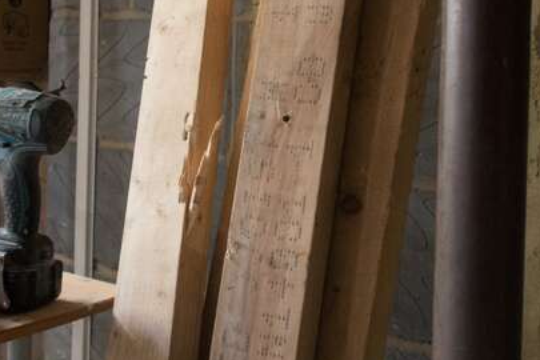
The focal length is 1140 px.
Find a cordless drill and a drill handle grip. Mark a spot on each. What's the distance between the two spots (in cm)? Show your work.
Cordless drill: at (15, 164), depth ≈ 125.5 cm
Drill handle grip: at (18, 187), depth ≈ 125.8 cm
Gap across the image ≈ 2.6 cm
Depth gap = 125.8 - 125.5 = 0.3 cm
Straight-line distance = √(gap across the image² + depth gap²) = √(2.6² + 0.3²) = 2.6 cm
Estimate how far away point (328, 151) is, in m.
1.30
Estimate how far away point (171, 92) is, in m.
1.45
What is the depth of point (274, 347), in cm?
127.8
